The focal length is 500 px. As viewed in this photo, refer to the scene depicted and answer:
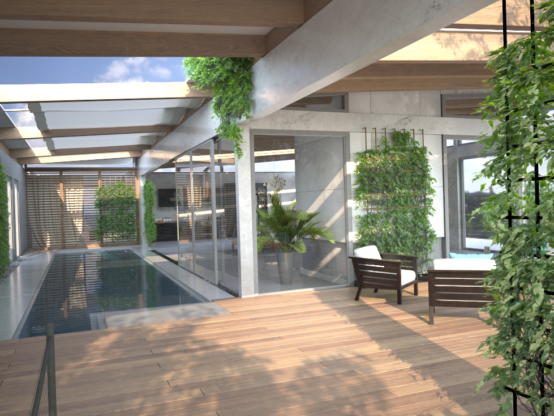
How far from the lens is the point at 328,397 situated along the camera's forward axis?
3.75m

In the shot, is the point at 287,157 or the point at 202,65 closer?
the point at 202,65

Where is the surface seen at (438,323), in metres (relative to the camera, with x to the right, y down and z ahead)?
(1.88, 1.35, 5.84)

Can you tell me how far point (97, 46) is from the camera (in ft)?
19.1

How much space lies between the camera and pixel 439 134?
30.5ft

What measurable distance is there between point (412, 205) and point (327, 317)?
3455 mm

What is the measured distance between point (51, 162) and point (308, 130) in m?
14.2

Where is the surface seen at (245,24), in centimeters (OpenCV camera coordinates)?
(-33, -195, 535)

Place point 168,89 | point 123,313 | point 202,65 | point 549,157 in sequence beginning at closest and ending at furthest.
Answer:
point 549,157
point 123,313
point 202,65
point 168,89

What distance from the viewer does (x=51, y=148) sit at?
15.0m

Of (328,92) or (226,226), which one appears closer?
(328,92)

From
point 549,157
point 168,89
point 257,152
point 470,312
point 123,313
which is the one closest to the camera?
point 549,157

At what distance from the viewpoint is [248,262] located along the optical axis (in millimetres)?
7907

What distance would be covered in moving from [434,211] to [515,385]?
21.4 feet

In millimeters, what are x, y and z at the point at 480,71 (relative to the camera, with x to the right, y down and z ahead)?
(3215, -2157, 7899)

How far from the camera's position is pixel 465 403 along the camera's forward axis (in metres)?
3.54

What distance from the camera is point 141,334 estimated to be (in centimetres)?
576

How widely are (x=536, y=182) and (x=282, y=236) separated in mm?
5517

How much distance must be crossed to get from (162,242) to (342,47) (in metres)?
17.5

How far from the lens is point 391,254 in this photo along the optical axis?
25.5ft

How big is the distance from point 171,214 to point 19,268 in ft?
32.6

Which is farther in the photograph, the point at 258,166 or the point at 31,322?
the point at 258,166

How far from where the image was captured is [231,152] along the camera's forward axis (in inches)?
334
